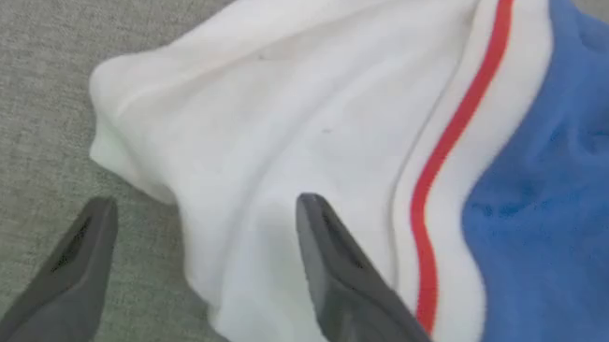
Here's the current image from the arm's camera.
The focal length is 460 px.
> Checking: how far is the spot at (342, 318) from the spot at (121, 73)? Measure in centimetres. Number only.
8.0
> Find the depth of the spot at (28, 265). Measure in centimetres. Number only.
10.1
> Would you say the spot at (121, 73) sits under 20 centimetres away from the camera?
Yes
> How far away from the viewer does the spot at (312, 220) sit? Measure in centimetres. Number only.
9.8
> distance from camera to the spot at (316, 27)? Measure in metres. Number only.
0.139
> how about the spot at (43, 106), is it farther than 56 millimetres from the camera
Yes
